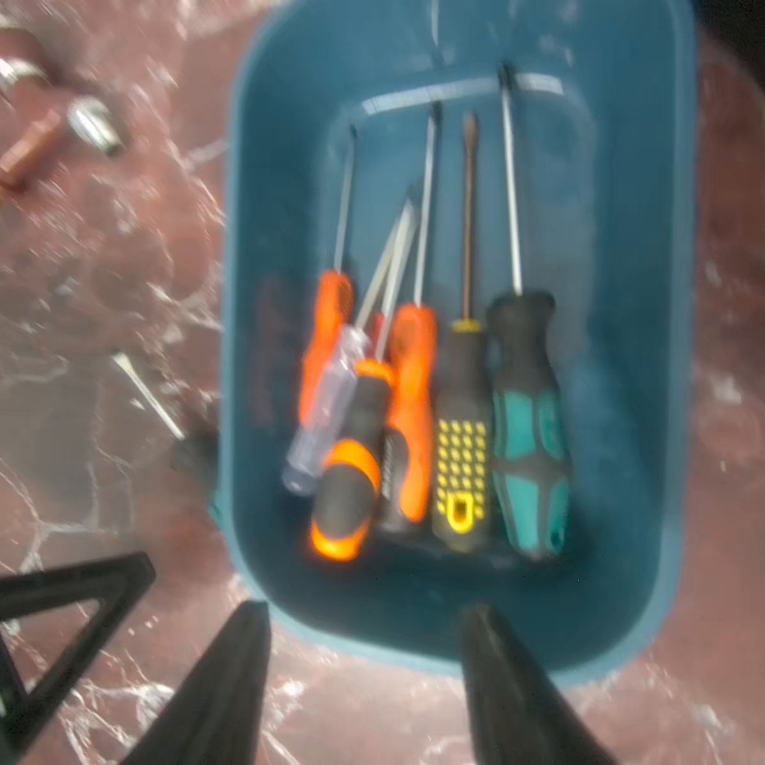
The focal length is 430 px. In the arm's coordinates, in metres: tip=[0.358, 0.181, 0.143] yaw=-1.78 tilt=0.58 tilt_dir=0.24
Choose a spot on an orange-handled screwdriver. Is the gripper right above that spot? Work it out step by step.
Orange-handled screwdriver: pixel (336, 296)
Where the gripper would land: (427, 512)
Offset right in the picture ≈ -0.046 m
Offset up in the picture ≈ 0.096 m
Picture right, in the arm's axes = (cos(yaw), sin(yaw)) = (cos(-1.78), sin(-1.78)) = (-0.208, -0.978)
Picture up, in the arm's axes = (-sin(yaw), cos(yaw)) = (0.978, -0.208)
Move = offset right × picture right + offset up × picture up = -0.046 × (-0.208, -0.978) + 0.096 × (0.978, -0.208) = (0.103, 0.025) m
Goal = tip + move = (0.358, 0.181) + (0.103, 0.025) = (0.461, 0.206) m
Distance to move = √(0.103² + 0.025²) = 0.106 m
Lined up (within 0.02 m)? 0.106 ≥ 0.02, so no
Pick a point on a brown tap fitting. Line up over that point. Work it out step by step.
Brown tap fitting: pixel (56, 113)
Where the gripper would land: (427, 512)
Offset right in the picture ≈ -0.232 m
Offset up in the picture ≈ 0.213 m
Picture right, in the arm's axes = (cos(yaw), sin(yaw)) = (cos(-1.78), sin(-1.78)) = (-0.208, -0.978)
Picture up, in the arm's axes = (-sin(yaw), cos(yaw)) = (0.978, -0.208)
Move = offset right × picture right + offset up × picture up = -0.232 × (-0.208, -0.978) + 0.213 × (0.978, -0.208) = (0.257, 0.183) m
Goal = tip + move = (0.358, 0.181) + (0.257, 0.183) = (0.615, 0.364) m
Distance to move = √(0.257² + 0.183²) = 0.315 m
Lined up already (within 0.02 m)? 0.315 ≥ 0.02, so no
